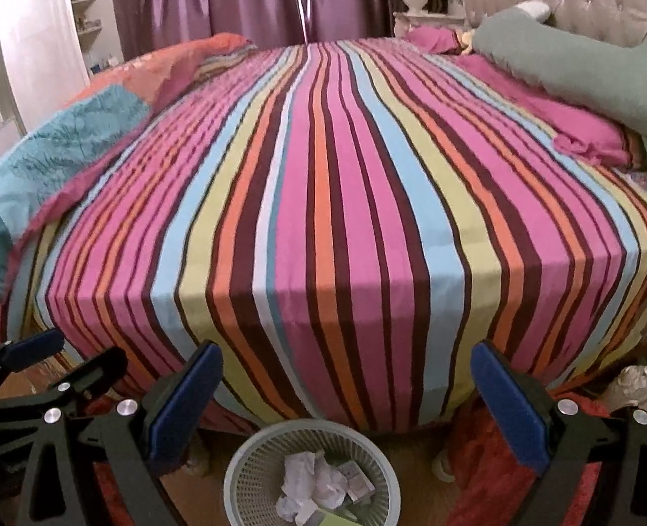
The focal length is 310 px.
Prompt: Give the 3D distance separating pixel (x=339, y=44) and pixel (x=422, y=86). Report lengths in inches.
Response: 36.5 in.

Prompt: Is pixel (x=422, y=86) less than 9 in away from where the picture was taken?
Response: No.

Prompt: Which has the larger distance to the camera, pixel (x=426, y=20) or pixel (x=209, y=48)?
Response: Pixel (x=426, y=20).

